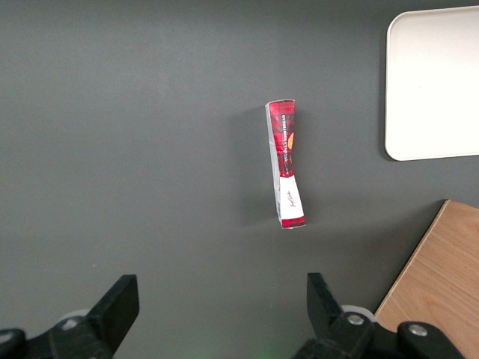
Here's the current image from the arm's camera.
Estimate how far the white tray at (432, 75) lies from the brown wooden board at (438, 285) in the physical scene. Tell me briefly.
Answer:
38.3 centimetres or so.
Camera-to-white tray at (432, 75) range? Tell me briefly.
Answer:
That's 53.5 centimetres.
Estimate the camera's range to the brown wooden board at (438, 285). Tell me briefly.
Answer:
The depth is 51.5 centimetres.
